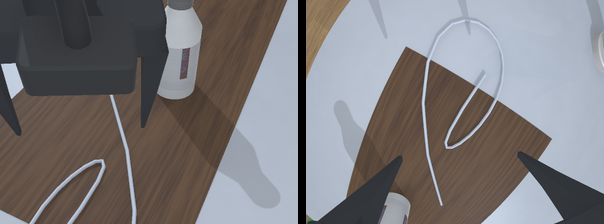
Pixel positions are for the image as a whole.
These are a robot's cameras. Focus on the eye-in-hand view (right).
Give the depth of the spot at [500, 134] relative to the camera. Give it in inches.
9.1 in
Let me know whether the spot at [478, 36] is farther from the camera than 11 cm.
yep
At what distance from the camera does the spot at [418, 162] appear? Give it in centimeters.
23.3 cm
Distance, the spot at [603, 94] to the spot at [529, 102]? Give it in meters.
0.216 m
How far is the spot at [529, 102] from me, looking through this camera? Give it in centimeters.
22.5 cm
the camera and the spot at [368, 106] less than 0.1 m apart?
nope
